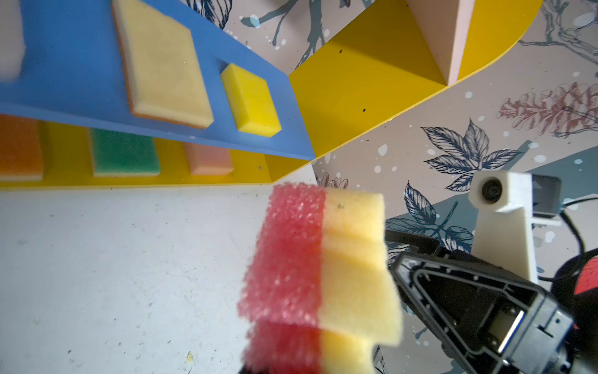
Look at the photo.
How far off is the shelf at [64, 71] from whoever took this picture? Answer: around 15.6 cm
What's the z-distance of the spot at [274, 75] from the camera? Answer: around 43.6 cm
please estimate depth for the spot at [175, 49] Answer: around 22.2 cm
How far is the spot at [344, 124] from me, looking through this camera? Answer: around 42.3 cm
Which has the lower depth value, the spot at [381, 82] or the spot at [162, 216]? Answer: the spot at [162, 216]
